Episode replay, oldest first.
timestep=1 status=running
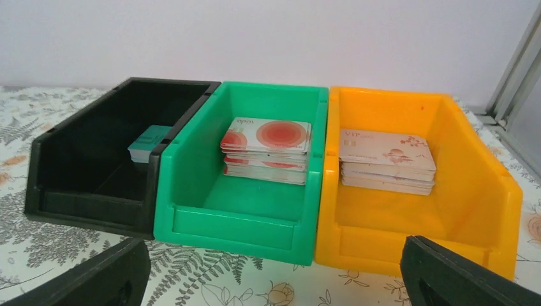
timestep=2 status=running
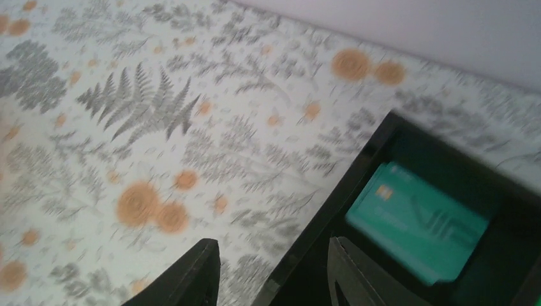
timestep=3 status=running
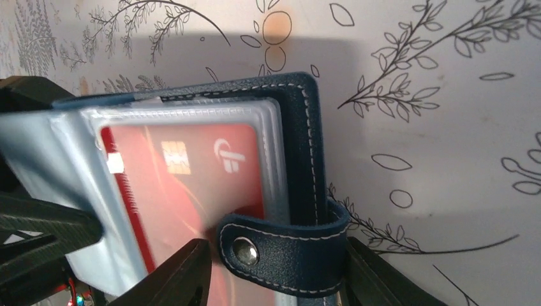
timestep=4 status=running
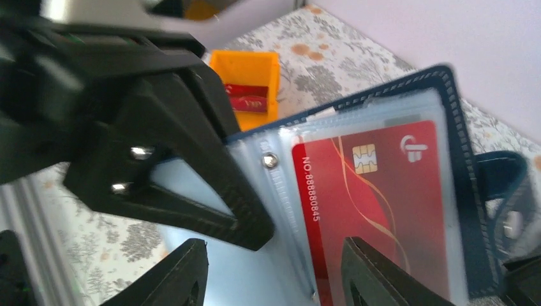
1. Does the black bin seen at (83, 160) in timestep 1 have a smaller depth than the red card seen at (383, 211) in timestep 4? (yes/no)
no
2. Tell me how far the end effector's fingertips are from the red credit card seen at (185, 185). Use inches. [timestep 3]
1.5
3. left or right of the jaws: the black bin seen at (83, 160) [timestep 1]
left
